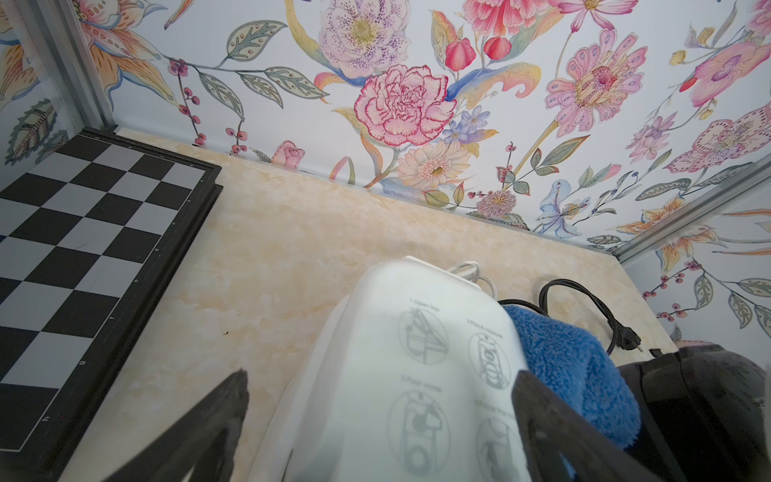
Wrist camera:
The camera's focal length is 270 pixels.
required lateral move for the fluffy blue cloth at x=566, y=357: right
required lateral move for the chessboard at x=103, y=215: left
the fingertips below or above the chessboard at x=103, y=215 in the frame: below
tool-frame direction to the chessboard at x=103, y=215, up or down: down
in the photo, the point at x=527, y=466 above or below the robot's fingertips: below
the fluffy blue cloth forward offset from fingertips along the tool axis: 0.027m
